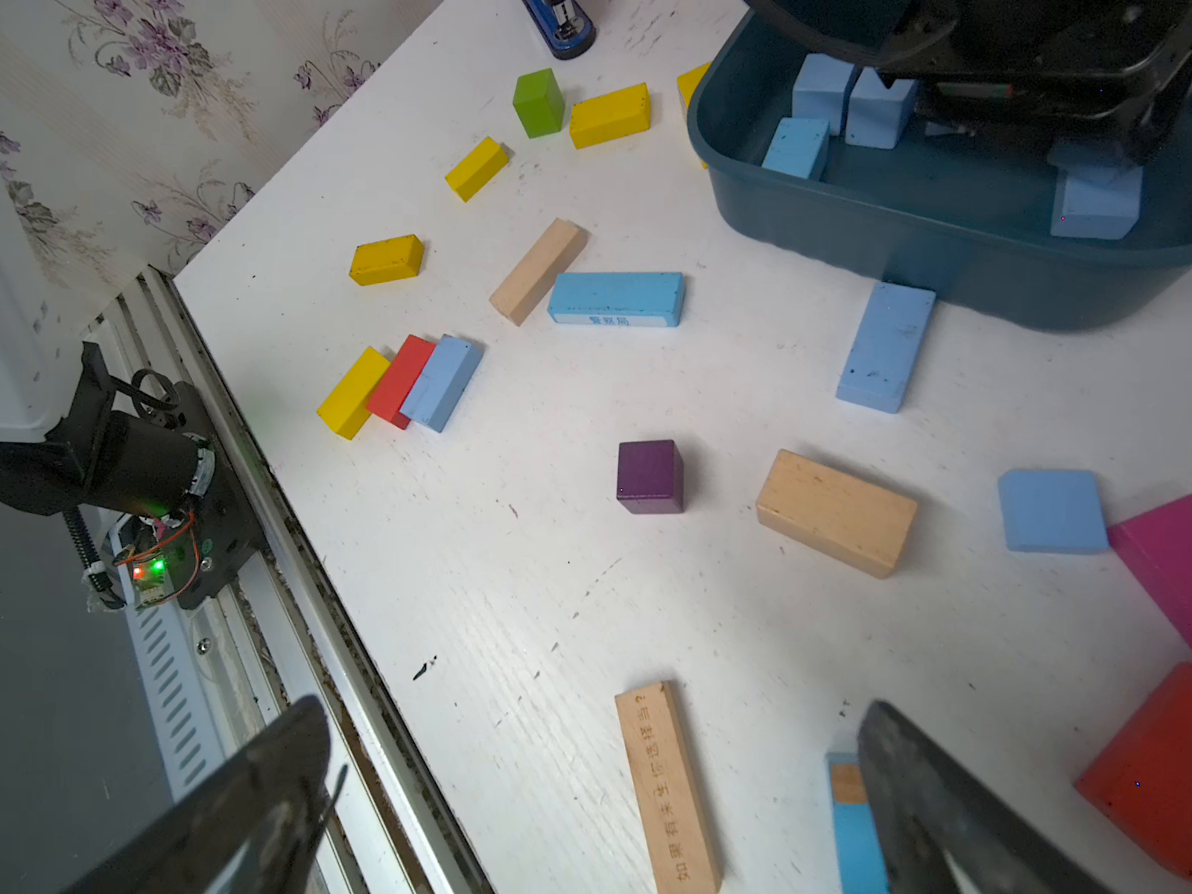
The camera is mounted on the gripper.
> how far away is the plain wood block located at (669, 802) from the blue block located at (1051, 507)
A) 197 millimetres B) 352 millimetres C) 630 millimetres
A
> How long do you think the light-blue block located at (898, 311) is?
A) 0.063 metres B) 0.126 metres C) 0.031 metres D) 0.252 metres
A
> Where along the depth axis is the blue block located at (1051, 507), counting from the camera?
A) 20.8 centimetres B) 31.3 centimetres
A
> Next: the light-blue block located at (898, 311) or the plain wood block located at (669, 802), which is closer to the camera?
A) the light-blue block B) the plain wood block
B
